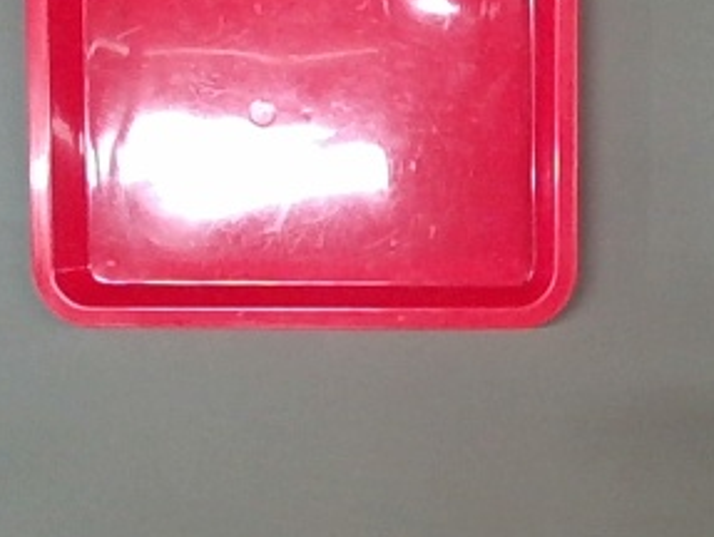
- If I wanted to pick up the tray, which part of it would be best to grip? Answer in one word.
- Rim
- What's the range from the camera to the spot at pixel column 354, row 229?
- around 24.3 inches
- How far off is the spot at pixel column 404, row 90 from whoever took this picture?
- around 23.9 inches
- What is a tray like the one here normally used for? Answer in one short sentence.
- It is normally used for holding or carrying items.
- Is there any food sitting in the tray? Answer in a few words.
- No, there's no food.
- Give me the range from the camera to the empty red tray at column 304, row 105.
- around 24.3 inches
- Does the gap between the lens and the spot at pixel column 192, row 80 exceed 50 inches? Reply YES or NO.
- NO
